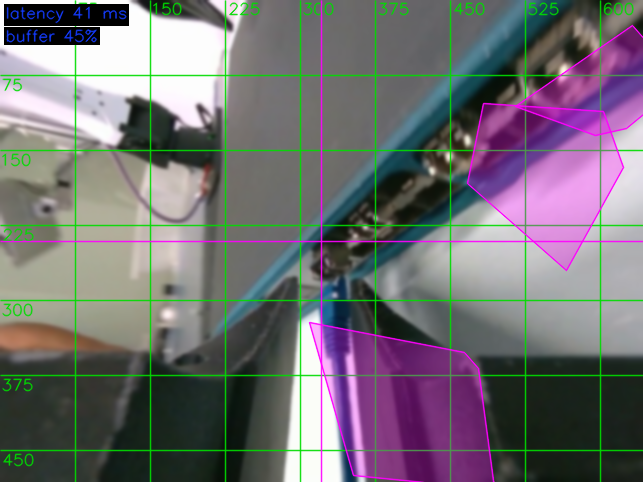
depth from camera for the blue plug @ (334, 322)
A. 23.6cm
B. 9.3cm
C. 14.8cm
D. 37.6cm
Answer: C. 14.8cm
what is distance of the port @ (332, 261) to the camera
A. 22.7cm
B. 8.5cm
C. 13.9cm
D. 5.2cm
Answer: C. 13.9cm
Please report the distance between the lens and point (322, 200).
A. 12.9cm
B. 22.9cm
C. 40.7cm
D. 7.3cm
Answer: A. 12.9cm
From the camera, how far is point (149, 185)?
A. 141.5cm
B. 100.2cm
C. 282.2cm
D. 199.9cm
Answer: B. 100.2cm
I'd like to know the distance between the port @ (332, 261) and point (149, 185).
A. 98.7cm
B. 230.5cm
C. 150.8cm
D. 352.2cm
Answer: A. 98.7cm
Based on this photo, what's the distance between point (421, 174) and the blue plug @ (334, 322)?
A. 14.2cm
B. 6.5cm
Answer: B. 6.5cm
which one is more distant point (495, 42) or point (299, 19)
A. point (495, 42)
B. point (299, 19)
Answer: B. point (299, 19)
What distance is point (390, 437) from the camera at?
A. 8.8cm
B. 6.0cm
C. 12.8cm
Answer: B. 6.0cm
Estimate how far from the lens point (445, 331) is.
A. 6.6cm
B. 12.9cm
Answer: B. 12.9cm
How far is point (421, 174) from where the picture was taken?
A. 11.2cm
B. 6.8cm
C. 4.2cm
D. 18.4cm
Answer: A. 11.2cm
